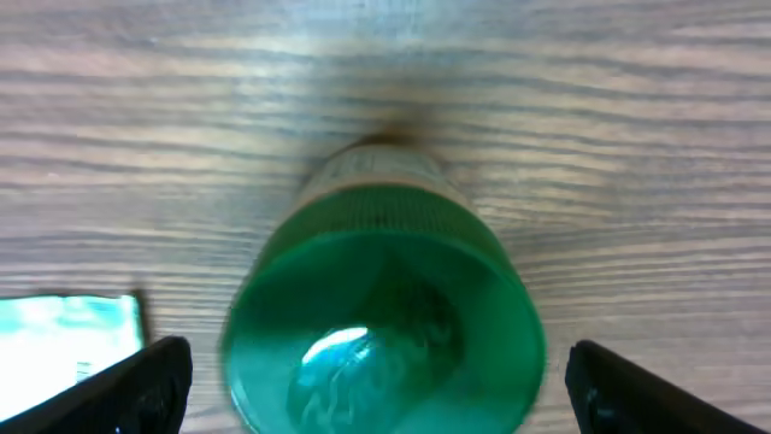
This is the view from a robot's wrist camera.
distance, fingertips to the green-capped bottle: 1.1 inches
